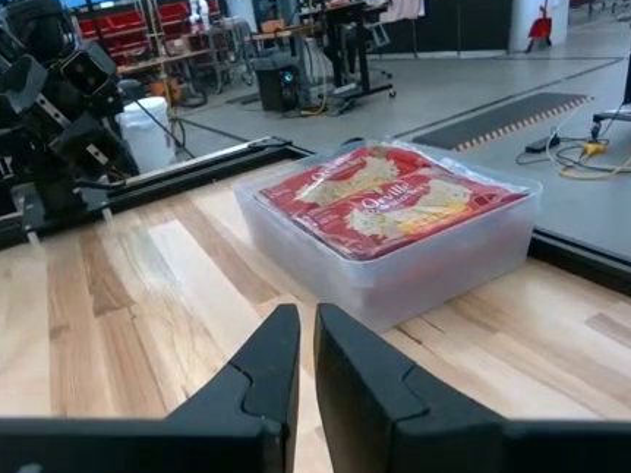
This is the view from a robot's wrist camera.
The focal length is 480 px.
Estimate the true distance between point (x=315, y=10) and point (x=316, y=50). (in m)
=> 0.366 metres.
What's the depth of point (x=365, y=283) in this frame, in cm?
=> 34.4 centimetres.
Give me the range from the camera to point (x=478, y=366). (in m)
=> 0.316 metres.
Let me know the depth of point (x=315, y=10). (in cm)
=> 425.1 centimetres.
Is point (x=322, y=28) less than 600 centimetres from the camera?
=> Yes.
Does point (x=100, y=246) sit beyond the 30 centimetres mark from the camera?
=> Yes.
